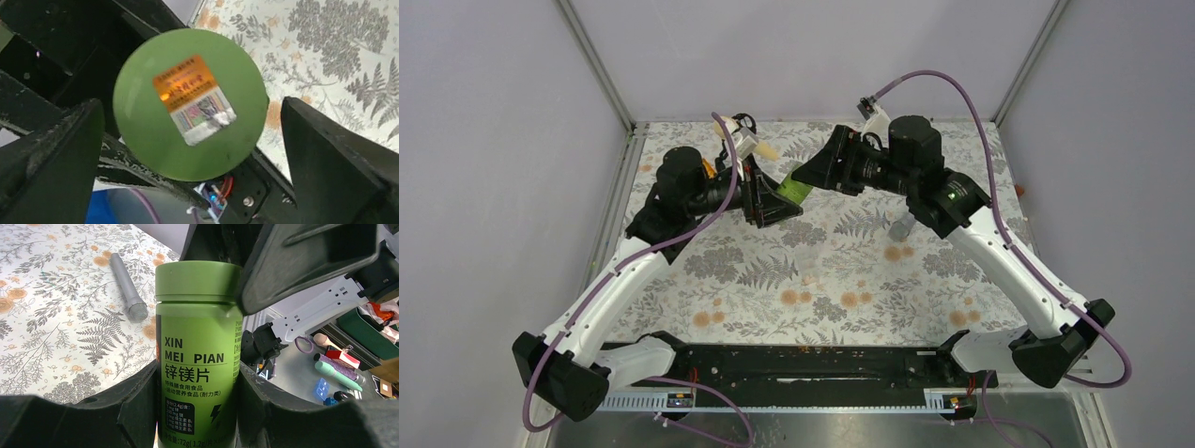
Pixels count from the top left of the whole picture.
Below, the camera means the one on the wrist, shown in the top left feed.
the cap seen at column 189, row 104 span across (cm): 5
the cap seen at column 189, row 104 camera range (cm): 13
